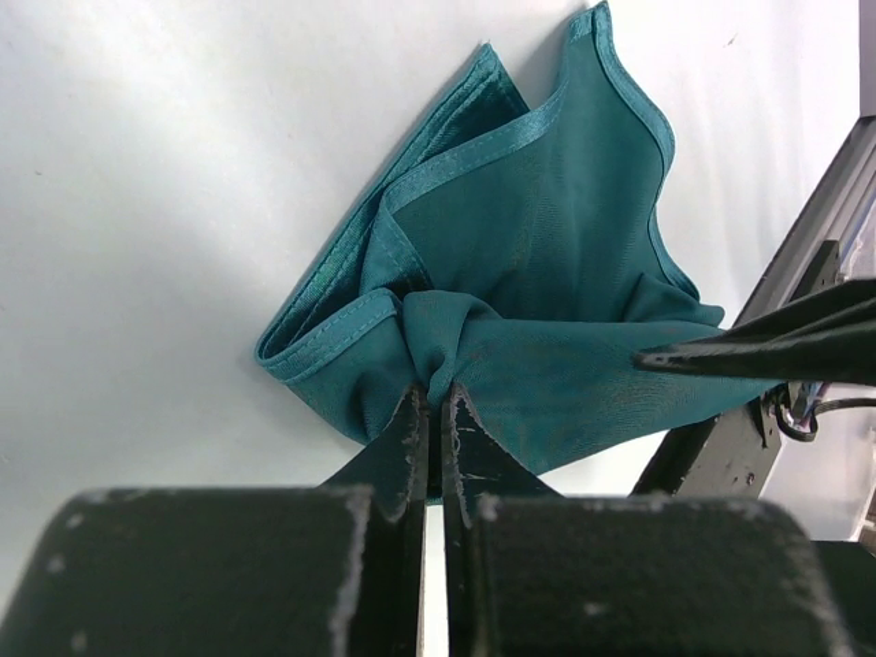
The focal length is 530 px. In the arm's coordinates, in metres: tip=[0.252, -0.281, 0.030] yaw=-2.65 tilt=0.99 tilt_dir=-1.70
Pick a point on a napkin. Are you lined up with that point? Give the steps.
Napkin: pixel (548, 260)
Where the gripper would land if it went straight down: (402, 384)
Offset right in the image ≈ 0.072 m
Offset up in the image ≈ 0.036 m
Image right, in the arm's axes = (cos(yaw), sin(yaw)) = (cos(-2.65), sin(-2.65)) = (-0.882, -0.472)
Image up, in the arm's axes = (-sin(yaw), cos(yaw)) = (0.472, -0.882)
Move = offset right * image right + offset up * image up = 0.072 * (-0.882, -0.472) + 0.036 * (0.472, -0.882) = (-0.047, -0.066) m
Target = tip + move = (0.252, -0.281) + (-0.047, -0.066) = (0.205, -0.347) m
Distance to move = sqrt((-0.047)^2 + (-0.066)^2) = 0.081 m
Lined up (within 0.02 m)? 0.081 >= 0.02, so no
